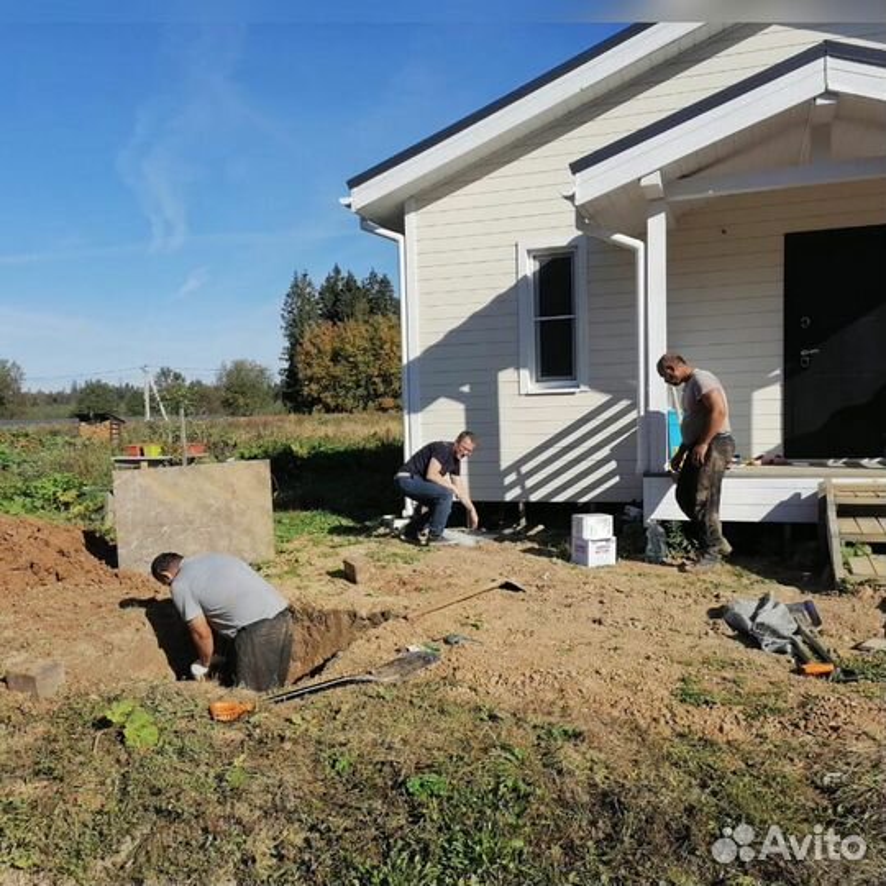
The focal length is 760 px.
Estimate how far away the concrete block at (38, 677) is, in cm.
439.8
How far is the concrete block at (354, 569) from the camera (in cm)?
682.0
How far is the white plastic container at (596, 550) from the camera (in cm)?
679.3
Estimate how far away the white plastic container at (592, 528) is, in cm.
678.5
